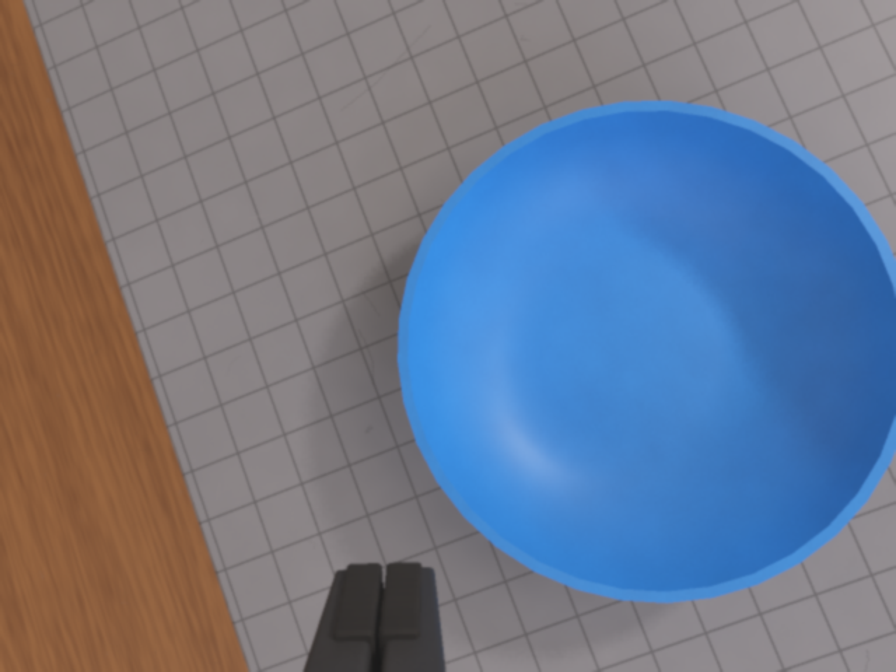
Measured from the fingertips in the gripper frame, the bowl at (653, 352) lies 3.1 inches right, 0.5 inches up and 3.9 inches forward.
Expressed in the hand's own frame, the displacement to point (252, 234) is 2.2 inches left, 1.8 inches up and 5.3 inches forward.
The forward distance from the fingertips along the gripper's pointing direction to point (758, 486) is 2.8 inches.
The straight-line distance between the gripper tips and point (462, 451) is 3.2 inches.
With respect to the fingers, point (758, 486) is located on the right.
